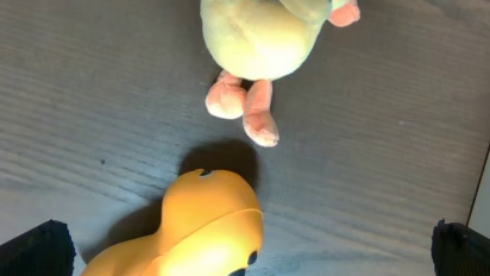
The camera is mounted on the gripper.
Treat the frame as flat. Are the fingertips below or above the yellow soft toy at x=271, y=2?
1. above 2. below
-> 2
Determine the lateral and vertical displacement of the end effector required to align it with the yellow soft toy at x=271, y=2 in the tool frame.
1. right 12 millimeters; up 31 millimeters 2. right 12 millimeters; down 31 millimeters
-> 1
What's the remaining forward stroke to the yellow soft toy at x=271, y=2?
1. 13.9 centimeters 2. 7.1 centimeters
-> 1
